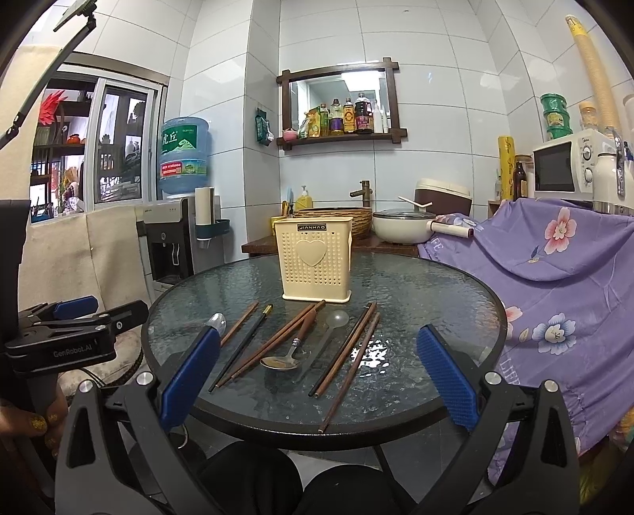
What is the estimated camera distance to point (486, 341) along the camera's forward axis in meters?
0.277

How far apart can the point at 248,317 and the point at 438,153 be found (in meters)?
1.319

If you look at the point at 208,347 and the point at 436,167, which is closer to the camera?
the point at 208,347

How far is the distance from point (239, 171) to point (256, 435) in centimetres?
116.2

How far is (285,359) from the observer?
281mm

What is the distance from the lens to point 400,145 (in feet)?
4.073

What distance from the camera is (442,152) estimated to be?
1176mm

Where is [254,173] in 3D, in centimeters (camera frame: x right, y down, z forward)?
(-32.9, -43.6, 121.4)

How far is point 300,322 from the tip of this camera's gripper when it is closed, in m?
0.261

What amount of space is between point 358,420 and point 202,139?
1.263m

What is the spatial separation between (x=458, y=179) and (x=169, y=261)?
1617mm

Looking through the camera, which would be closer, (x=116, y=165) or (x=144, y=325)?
(x=144, y=325)

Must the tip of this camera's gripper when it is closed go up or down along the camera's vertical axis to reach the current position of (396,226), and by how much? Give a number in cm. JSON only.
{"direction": "up", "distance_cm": 15.4}

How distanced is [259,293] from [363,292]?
223mm

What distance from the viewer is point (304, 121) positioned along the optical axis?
4.251 feet

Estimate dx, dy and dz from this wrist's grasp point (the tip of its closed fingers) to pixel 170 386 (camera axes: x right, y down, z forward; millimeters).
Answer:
(-54, 11, -62)

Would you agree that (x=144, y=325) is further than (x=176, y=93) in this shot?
No

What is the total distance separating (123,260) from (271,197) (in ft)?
2.995

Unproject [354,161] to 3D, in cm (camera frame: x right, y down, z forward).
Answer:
(21.5, -54.7, 134.1)

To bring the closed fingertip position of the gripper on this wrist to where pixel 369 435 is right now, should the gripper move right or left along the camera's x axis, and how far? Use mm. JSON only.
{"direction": "right", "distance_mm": 45}

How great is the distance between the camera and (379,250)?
948 mm

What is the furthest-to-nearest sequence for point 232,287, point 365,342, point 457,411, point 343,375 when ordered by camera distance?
point 232,287 → point 365,342 → point 343,375 → point 457,411

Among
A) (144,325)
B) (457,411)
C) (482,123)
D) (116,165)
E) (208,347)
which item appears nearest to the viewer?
(457,411)

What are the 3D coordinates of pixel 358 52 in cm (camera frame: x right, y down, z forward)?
(26.7, -130.0, 114.2)

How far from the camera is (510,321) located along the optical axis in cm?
51.8

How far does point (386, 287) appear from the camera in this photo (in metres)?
0.527

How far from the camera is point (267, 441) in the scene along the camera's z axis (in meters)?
0.174
